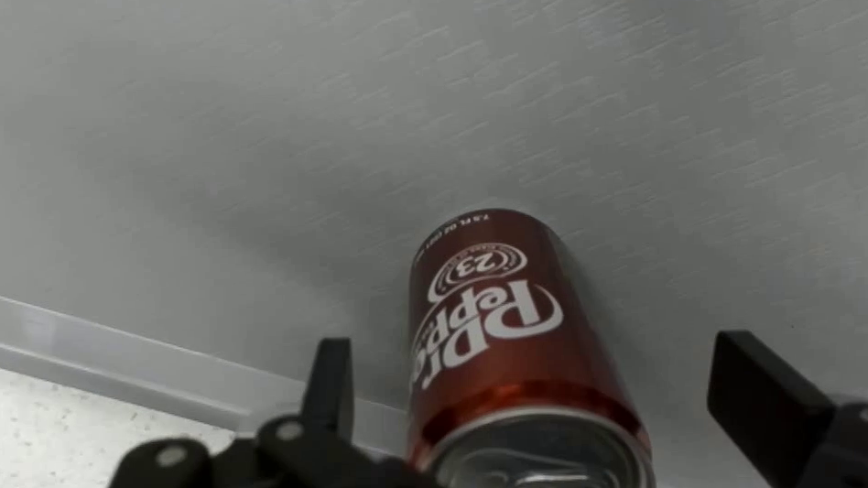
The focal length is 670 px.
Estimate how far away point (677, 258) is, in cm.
23.6
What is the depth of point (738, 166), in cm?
21.9
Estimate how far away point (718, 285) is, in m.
0.241
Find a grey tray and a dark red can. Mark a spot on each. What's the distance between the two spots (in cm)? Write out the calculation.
Grey tray: at (179, 147), depth: about 21.9 cm
Dark red can: at (492, 339), depth: about 15.8 cm
Offset in the image plane: about 11.1 cm
Depth offset = 21.9 - 15.8 = 6.1 cm
Distance = sqrt(offset in the image plane^2 + depth offset^2) = sqrt(11.1^2 + 6.1^2) = 12.7 cm
